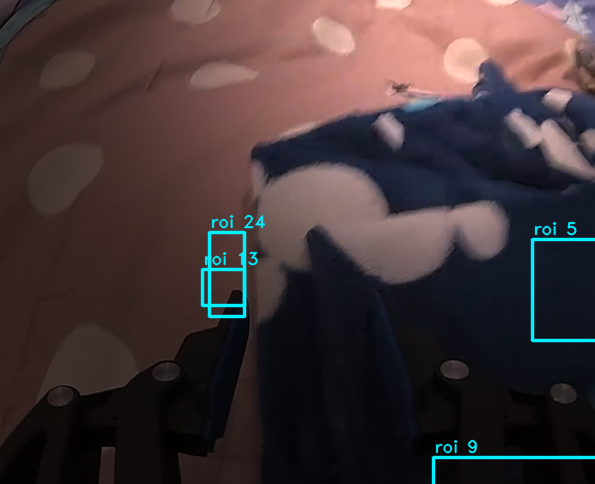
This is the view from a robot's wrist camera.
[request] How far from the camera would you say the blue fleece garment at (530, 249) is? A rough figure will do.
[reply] 14 cm
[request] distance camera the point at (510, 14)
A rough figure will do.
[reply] 44 cm
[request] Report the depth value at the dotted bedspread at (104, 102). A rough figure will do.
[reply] 30 cm
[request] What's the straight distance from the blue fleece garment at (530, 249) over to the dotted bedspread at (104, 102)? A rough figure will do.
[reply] 36 cm
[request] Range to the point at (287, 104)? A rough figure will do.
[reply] 29 cm
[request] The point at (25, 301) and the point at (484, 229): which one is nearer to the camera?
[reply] The point at (484, 229)
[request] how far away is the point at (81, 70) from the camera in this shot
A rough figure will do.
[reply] 34 cm
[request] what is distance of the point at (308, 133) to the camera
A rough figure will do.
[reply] 21 cm
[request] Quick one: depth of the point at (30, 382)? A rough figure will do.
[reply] 16 cm
